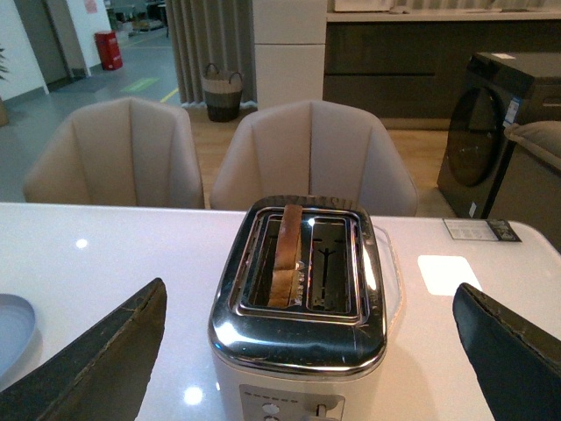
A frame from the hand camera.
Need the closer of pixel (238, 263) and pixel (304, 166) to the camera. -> pixel (238, 263)
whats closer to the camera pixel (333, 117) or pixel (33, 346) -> pixel (33, 346)
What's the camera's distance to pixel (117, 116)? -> 95.5 cm
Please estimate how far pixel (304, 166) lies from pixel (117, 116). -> 53.5 cm
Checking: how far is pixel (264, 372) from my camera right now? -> 26.4 cm
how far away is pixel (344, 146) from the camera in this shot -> 87.7 cm
